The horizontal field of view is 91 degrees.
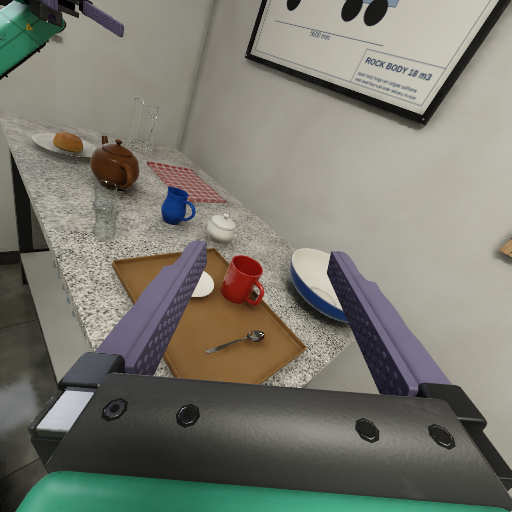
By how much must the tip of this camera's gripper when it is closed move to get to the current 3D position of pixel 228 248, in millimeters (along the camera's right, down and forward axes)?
(-96, -25, 641)

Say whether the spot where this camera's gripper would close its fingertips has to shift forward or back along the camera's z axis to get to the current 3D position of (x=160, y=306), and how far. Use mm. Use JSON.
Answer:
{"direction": "back", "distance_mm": 68}

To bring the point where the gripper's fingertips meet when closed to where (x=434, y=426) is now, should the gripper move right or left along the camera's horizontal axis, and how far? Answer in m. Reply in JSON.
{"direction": "right", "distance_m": 0.030}

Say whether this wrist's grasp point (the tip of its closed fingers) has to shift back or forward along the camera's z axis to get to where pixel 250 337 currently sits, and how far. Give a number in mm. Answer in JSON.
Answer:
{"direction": "forward", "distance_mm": 369}

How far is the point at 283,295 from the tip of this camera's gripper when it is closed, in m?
0.567

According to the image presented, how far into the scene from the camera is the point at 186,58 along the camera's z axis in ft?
4.499

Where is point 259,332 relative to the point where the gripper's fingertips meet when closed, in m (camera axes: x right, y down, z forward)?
(0.000, 0.167, 0.385)

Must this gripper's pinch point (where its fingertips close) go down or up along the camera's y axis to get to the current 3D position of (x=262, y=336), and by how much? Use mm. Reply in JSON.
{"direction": "down", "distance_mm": 174}

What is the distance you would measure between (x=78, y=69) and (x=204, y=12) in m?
0.695

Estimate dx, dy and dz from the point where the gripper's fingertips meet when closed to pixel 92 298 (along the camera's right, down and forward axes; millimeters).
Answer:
(-314, 79, 304)

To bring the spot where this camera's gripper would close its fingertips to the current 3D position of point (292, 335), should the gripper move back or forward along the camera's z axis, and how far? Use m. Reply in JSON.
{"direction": "forward", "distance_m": 0.416}

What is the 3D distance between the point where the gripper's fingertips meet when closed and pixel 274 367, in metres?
0.402

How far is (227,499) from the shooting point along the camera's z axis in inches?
1.57

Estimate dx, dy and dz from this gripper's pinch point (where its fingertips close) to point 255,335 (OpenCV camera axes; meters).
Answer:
(-0.009, 0.172, 0.379)

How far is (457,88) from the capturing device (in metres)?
0.707

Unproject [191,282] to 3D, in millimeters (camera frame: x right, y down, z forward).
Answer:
(-34, 14, 133)

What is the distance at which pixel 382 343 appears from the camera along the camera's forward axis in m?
0.091

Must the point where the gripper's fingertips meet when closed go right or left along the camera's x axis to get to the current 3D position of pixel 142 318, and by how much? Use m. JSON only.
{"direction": "left", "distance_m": 0.049}

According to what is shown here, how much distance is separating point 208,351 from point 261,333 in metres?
0.131

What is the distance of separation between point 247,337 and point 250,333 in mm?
23
